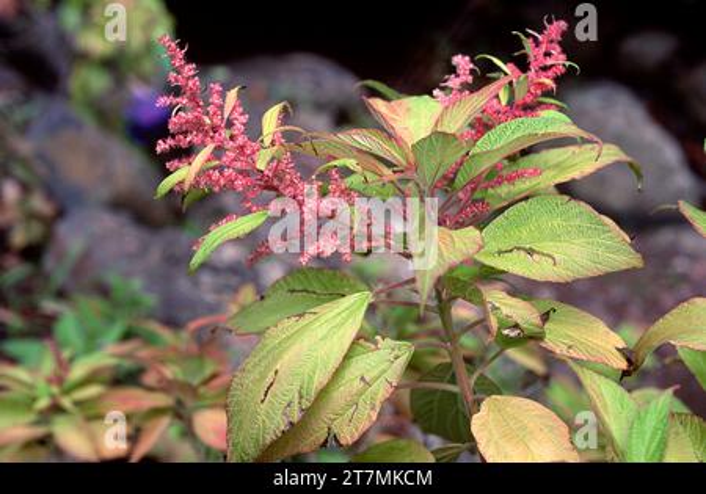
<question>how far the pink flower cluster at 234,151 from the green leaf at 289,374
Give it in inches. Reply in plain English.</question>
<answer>Straight-line distance, the pink flower cluster at 234,151 to the green leaf at 289,374: 5 in.</answer>
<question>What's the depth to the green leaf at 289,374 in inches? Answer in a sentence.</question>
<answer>Along the camera's viewing axis, the green leaf at 289,374 is 29 in out.</answer>
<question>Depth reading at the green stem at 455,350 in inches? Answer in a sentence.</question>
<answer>In camera coordinates, the green stem at 455,350 has a depth of 33 in.</answer>
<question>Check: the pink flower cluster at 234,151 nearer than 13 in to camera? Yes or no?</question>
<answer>no</answer>
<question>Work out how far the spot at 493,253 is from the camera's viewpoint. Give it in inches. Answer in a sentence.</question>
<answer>From the lens, the spot at 493,253 is about 31 in away.</answer>
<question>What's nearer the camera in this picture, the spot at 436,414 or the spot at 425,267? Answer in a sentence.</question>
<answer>Out of the spot at 436,414 and the spot at 425,267, closest to the camera is the spot at 425,267.</answer>
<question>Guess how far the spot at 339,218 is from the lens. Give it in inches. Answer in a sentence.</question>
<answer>Measured from the camera, the spot at 339,218 is 31 in away.</answer>
